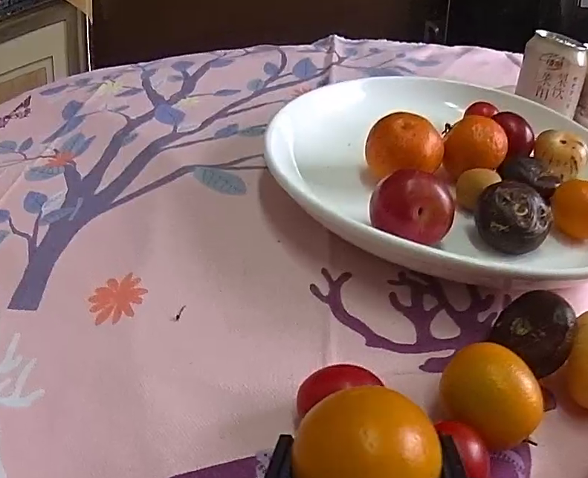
**The spot at pixel (172, 363) is how far from the camera? (Unit: millimeters) Use a full sentence.**
The spot at pixel (172, 363) appears at a camera distance of 186 millimetres.

**The spot at pixel (476, 353) vs the spot at pixel (423, 160): is the first one nearer the camera? Answer yes or no.**
yes

**How far does the spot at pixel (324, 447) lie from the point of view of this shot? (Unit: millimeters) Use a full sentence.**
Along the camera's viewing axis, the spot at pixel (324, 447) is 89 millimetres out.

**Find the distance between the spot at pixel (176, 78) and the camera. (Unit: millimeters) Use a full sentence.**
The picture puts the spot at pixel (176, 78) at a depth of 471 millimetres.

**Between the spot at pixel (552, 456) and the spot at pixel (79, 262), which is nearer the lens? Use a full sentence.**
From the camera's viewpoint, the closer of the spot at pixel (79, 262) and the spot at pixel (552, 456) is the spot at pixel (552, 456).

